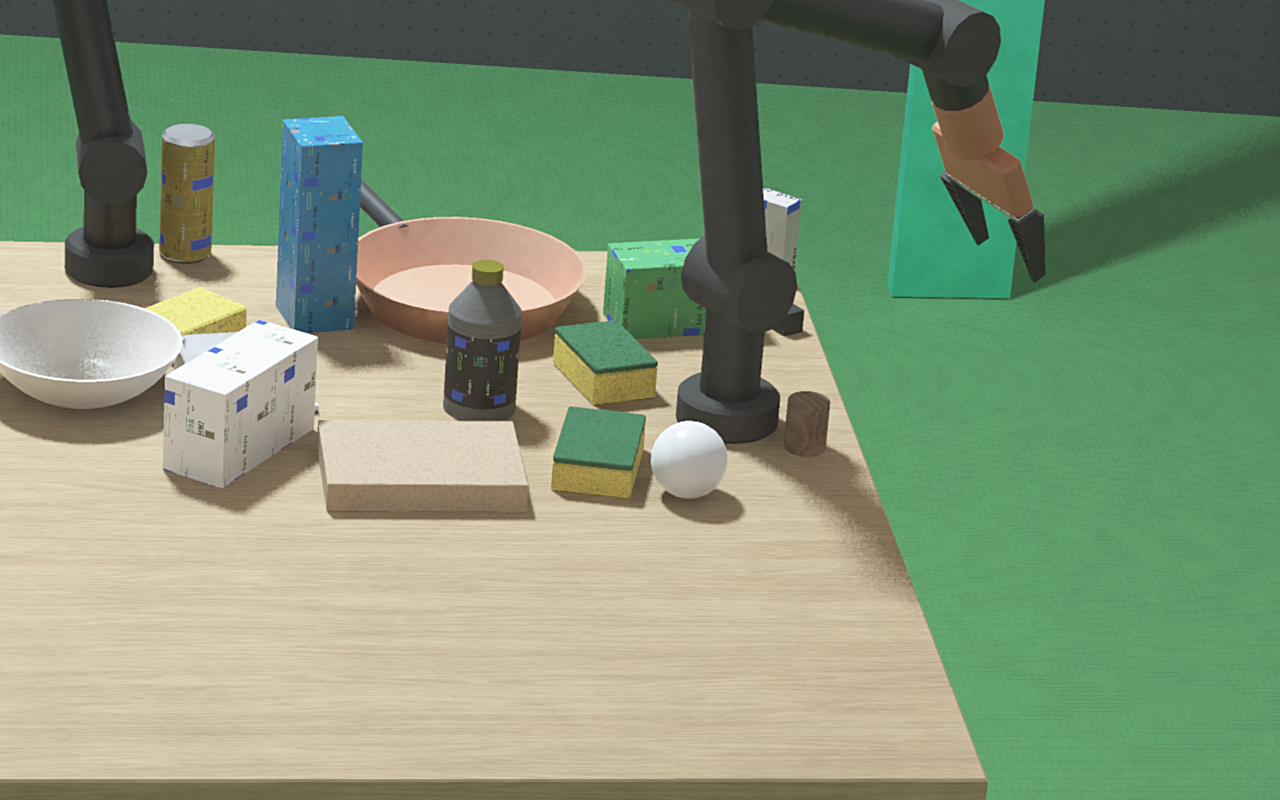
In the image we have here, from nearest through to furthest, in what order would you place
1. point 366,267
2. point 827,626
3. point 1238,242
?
point 827,626 < point 366,267 < point 1238,242

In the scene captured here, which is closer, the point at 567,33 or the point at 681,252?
the point at 681,252

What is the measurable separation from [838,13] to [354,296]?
592 mm

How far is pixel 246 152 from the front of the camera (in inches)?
279.90

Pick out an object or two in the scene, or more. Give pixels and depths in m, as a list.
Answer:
- box (239, 403): 3.965 m
- pan (439, 268): 4.455 m

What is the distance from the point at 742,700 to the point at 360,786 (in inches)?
13.98

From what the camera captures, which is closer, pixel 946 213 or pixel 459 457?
pixel 459 457

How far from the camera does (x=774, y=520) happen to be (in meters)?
4.00

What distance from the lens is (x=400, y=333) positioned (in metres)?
4.31

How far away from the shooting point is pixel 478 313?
4099 millimetres

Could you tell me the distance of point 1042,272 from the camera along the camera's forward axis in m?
4.32

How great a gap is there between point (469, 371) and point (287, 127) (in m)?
0.33

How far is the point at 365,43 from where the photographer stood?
752.4cm

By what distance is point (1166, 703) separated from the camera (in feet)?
18.50

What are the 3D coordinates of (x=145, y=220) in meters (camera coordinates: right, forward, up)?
(-0.769, 6.827, 0.279)

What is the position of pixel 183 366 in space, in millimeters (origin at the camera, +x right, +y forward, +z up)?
(-414, 3984, 30)

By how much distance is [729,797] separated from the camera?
140.68 inches

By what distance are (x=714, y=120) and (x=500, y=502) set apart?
0.40m
